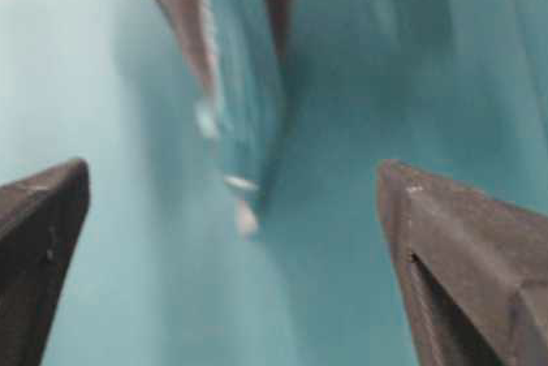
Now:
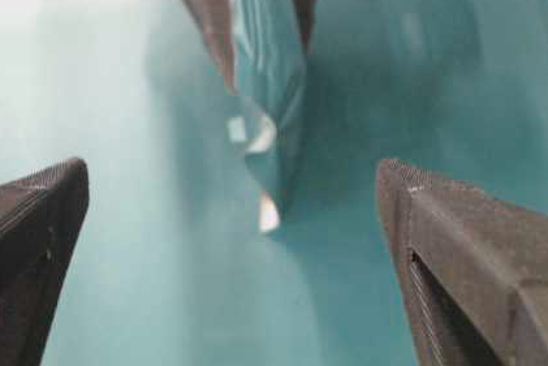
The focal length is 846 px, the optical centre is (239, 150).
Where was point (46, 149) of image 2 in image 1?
[12, 145]
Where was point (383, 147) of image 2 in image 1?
[356, 140]
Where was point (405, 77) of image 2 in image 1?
[377, 66]
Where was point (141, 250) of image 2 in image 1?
[115, 251]
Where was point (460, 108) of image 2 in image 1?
[432, 99]
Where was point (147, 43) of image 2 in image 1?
[113, 31]
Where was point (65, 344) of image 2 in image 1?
hidden
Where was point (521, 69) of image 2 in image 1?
[493, 57]
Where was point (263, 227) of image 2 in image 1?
[239, 225]
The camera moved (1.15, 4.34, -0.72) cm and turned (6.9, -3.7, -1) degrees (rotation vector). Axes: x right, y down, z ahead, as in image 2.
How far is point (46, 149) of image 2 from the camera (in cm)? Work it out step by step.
Match in image 1: (12, 145)
Lens distortion: small
Corrected for the turn = (12, 145) rotated by (-6.9, 3.7, 1) degrees = (68, 243)
Disparity in y = 243 − 149 = 94 px
Pixels from centre = 243 − 150 = 93 px
Depth = (focal length × move down − pixels from centre × move ahead) ÷ disparity = (846 × 4.34 − 93 × (-0.72)) ÷ 94 = (3671.64 − (-66.96)) ÷ 94 = 3738.6 ÷ 94 = 39.8 cm
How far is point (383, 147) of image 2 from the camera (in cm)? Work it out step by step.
Match in image 1: (356, 140)
Lens distortion: small
Corrected for the turn = (356, 140) rotated by (-6.9, 3.7, 1) degrees = (412, 245)
Disparity in y = 245 − 147 = 98 px
Pixels from centre = 245 − 150 = 95 px
Depth = (focal length × move down − pixels from centre × move ahead) ÷ disparity = (846 × 4.34 − 95 × (-0.72)) ÷ 98 = (3671.64 − (-68.4)) ÷ 98 = 3740.04 ÷ 98 = 38.2 cm
